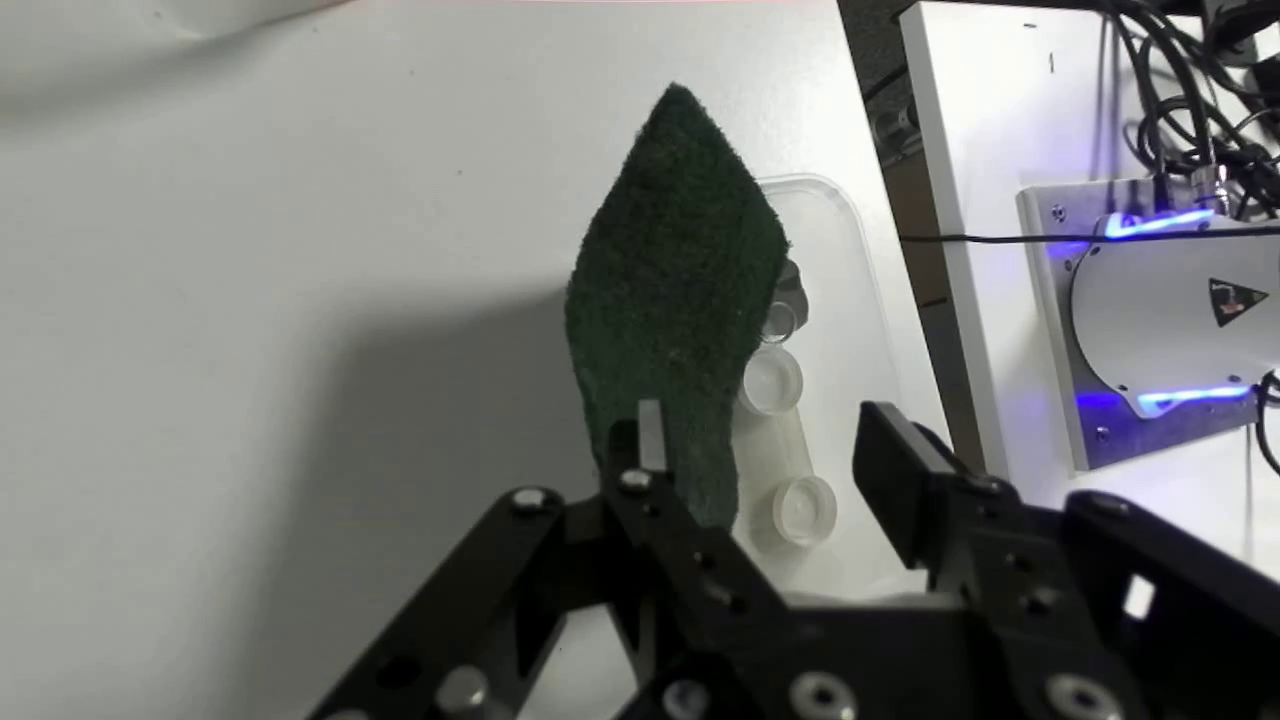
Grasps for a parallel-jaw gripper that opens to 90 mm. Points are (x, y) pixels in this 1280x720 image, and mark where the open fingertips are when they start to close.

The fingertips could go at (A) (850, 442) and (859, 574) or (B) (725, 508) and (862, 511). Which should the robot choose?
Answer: B

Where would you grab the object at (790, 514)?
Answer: [[789, 566], [803, 453]]

